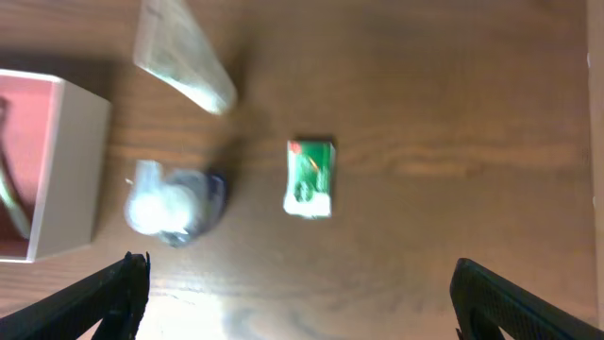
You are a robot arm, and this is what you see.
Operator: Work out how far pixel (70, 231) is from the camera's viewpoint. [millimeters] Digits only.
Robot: 349
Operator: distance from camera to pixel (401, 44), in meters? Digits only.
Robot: 0.421
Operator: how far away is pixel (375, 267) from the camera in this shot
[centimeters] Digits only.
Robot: 40.0
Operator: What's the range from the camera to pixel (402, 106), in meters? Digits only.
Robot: 0.415
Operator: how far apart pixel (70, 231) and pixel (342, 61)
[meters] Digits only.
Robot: 0.395
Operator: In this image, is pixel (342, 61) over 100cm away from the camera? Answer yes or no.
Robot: no
